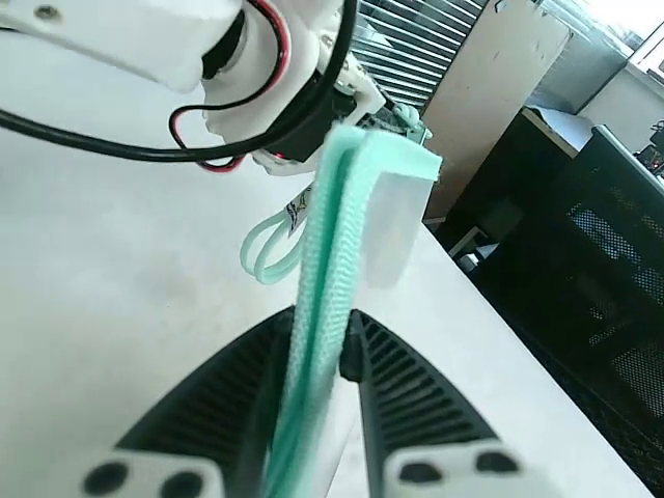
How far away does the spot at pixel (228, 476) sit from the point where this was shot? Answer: 0.079 meters
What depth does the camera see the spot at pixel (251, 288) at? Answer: 0.359 meters
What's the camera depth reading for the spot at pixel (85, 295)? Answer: 0.288 meters
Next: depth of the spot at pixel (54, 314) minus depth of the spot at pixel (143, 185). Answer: -0.096 meters
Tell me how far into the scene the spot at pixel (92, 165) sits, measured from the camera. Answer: 0.354 meters
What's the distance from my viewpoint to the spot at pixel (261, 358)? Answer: 0.106 meters
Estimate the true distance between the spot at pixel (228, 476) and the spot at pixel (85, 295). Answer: 0.251 meters
